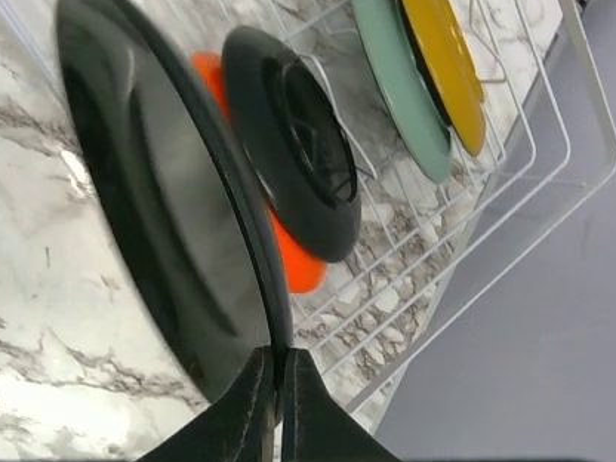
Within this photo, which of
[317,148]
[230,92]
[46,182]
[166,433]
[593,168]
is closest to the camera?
[230,92]

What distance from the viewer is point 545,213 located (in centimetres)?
50.9

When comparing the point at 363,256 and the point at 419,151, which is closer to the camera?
the point at 419,151

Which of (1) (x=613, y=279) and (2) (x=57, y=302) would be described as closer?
(2) (x=57, y=302)

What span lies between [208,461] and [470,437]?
0.423 meters

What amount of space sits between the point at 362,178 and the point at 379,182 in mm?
18

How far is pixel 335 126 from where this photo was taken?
1.185 feet

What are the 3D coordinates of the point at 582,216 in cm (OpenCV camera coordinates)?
(22.6, -1.1, 48.1)

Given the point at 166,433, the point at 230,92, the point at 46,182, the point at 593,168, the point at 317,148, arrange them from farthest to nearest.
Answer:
the point at 593,168
the point at 166,433
the point at 46,182
the point at 317,148
the point at 230,92

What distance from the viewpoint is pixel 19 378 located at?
354mm

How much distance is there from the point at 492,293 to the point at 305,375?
0.428 m

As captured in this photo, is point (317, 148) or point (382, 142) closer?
point (317, 148)

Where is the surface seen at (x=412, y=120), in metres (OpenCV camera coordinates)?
(0.059, -0.062, 0.338)

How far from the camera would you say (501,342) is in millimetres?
477

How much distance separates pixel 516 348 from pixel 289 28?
30.1 centimetres

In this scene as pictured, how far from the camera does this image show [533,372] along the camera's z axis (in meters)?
0.439

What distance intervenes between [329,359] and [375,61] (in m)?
0.236

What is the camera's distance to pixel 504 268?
50.9 cm

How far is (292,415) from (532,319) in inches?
16.36

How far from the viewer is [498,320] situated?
0.492 metres

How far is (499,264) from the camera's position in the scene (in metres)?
0.514

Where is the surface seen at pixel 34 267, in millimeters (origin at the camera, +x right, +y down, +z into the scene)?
(-168, 22, 355)

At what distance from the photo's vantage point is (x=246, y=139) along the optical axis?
0.289m
